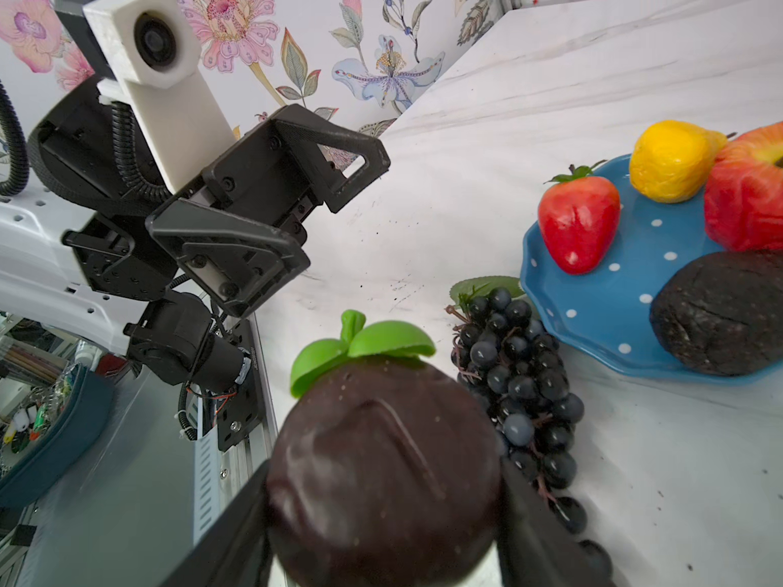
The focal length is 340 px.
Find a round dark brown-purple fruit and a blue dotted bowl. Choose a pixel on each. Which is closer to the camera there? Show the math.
Round dark brown-purple fruit: at (383, 478), depth ≈ 7.0 cm
Blue dotted bowl: at (593, 307), depth ≈ 26.3 cm
Compare the depths: 7.0 < 26.3
Closer to the camera: round dark brown-purple fruit
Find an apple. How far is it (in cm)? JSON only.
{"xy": [779, 176], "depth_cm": 18.1}
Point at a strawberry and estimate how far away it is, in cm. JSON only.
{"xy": [580, 204], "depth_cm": 26.0}
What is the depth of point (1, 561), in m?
0.586
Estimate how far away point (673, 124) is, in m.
0.246
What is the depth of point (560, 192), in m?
0.275
